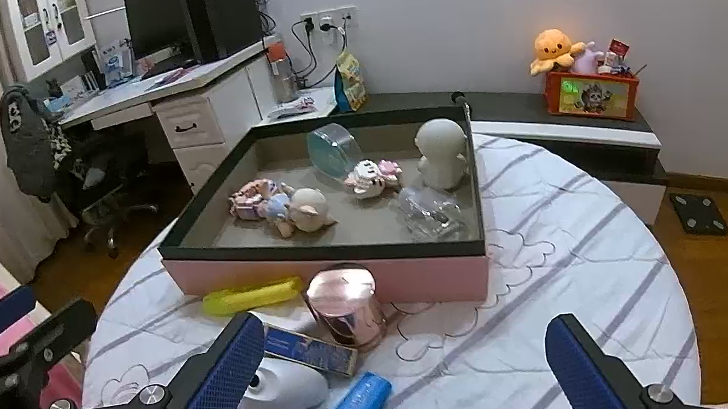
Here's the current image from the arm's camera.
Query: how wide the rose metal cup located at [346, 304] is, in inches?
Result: 1.6 inches
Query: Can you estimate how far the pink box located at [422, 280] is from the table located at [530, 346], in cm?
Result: 9.0 centimetres
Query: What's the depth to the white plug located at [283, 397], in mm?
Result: 183 millimetres
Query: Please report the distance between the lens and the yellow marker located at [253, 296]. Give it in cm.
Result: 26.4 centimetres
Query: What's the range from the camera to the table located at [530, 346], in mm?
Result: 230 millimetres
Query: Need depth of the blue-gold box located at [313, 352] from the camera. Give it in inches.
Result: 9.1 inches
